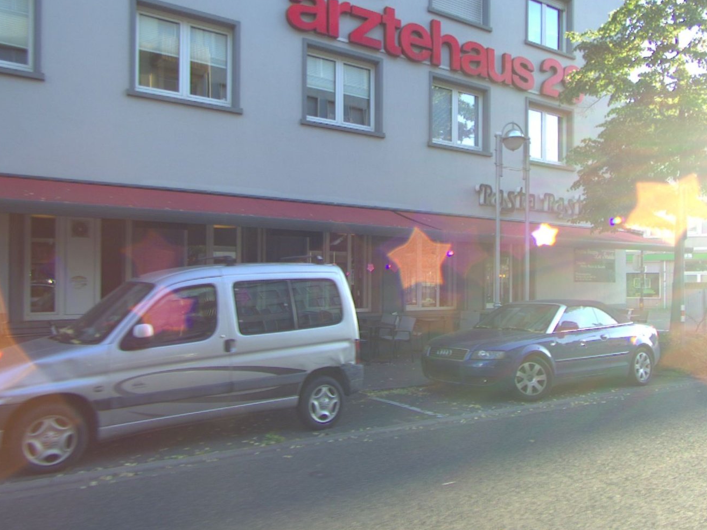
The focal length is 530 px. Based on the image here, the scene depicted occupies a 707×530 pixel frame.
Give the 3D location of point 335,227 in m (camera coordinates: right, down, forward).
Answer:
(-0.31, -0.61, 8.94)

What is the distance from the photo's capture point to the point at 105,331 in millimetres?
4473

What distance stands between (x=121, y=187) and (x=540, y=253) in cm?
1102

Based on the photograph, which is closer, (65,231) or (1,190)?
(1,190)

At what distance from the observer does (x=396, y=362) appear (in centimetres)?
989

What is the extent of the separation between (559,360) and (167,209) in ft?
19.6

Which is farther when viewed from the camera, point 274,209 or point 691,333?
point 691,333

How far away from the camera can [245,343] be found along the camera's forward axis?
203 inches

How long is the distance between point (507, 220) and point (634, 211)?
2.67 meters

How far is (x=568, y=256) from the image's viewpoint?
15.6m

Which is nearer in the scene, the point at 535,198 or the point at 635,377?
the point at 635,377

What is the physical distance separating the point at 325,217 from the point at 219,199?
5.98 ft

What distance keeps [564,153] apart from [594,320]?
561 centimetres

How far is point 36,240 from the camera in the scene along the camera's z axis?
40.7 ft

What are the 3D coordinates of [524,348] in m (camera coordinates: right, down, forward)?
(2.37, 1.12, 7.52)

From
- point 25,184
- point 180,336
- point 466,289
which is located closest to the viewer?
point 180,336

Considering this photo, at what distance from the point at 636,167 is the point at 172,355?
10561mm

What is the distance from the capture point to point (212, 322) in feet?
16.2

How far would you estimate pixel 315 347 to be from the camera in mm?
5659

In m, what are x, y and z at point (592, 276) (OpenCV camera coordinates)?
(7.03, 0.32, 16.15)

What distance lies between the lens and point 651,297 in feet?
117

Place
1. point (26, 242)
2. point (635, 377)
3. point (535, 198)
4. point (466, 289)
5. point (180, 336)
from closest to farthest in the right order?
point (180, 336)
point (26, 242)
point (635, 377)
point (466, 289)
point (535, 198)

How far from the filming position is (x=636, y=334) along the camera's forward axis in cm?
888
